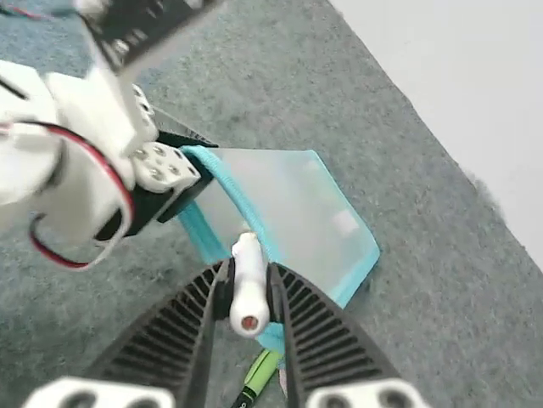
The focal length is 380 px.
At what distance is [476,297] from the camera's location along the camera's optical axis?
0.388m

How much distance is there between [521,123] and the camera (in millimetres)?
423

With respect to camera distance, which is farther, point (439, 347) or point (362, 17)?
point (362, 17)

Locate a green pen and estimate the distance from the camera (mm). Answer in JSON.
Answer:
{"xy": [259, 379], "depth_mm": 280}

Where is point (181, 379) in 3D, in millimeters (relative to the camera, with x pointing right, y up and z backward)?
(-21, -36, -80)

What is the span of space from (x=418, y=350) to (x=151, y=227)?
25.4 cm

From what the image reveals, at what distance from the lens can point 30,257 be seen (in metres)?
0.274

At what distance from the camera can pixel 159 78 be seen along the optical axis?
15.12 inches

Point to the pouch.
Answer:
[293,205]

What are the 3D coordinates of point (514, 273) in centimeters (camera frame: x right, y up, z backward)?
(25.6, -7.5, -41.9)

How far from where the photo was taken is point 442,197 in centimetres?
43.8

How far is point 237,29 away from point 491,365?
1.462 ft

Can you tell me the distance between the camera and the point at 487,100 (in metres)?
0.442

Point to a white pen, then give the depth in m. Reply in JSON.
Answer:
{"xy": [245, 289], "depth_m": 0.122}

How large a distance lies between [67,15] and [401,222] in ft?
1.314

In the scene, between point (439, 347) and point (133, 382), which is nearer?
point (133, 382)

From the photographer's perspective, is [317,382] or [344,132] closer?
[317,382]

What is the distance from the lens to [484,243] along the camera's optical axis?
42.6 cm

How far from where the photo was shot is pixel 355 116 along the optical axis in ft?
1.487
